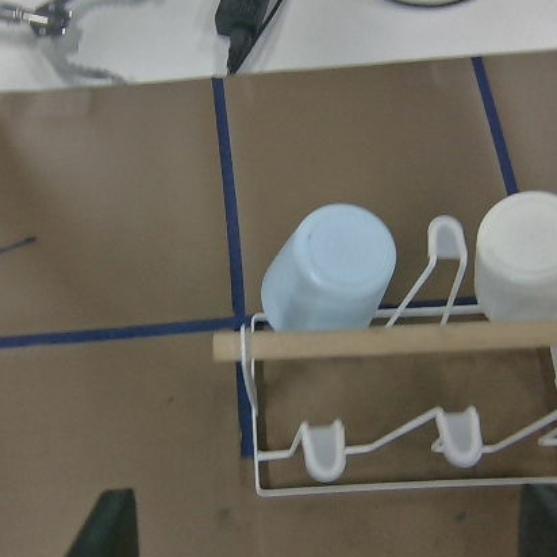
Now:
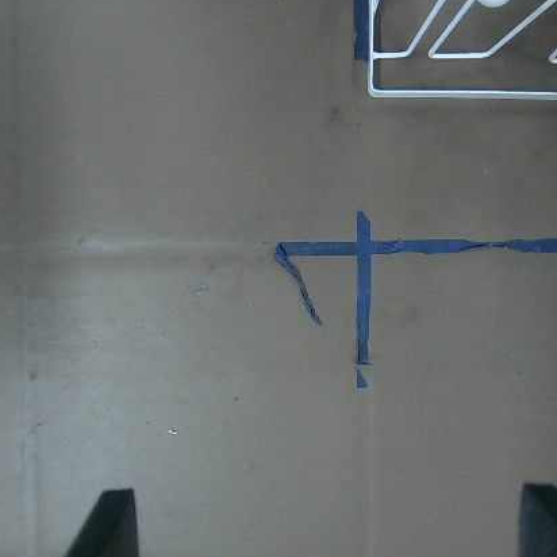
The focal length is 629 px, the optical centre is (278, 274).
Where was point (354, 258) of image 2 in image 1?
out of view
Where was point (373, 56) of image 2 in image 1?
[258, 458]
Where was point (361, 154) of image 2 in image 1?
out of view
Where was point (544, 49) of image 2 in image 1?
[426, 434]
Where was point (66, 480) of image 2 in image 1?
out of view
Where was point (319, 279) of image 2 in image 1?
out of view
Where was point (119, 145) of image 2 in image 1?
out of view
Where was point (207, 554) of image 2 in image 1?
out of view
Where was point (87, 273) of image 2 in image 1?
out of view
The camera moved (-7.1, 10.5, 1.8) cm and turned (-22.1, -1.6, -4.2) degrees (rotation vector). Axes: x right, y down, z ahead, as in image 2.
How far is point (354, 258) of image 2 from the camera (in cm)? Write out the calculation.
Match in image 1: out of view, so can't triangulate
Depth by eye ~ 45.5 cm
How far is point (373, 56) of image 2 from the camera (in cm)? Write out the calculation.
Match in image 1: (258, 458)
Lens distortion: small
Corrected for the turn = (258, 458) rotated by (22.1, 1.6, 4.2) degrees = (272, 209)
Parallax in y = 209 - 56 = 153 px
Pixels from centre = 209 - 274 = -65 px
Depth = (focal length * move down - pixels from centre * move ahead) / parallax = (629 * 10.5 - (-65) * 1.8) / 153 = (6604.5 - (-117)) / 153 = 6721.5 / 153 = 43.9 cm
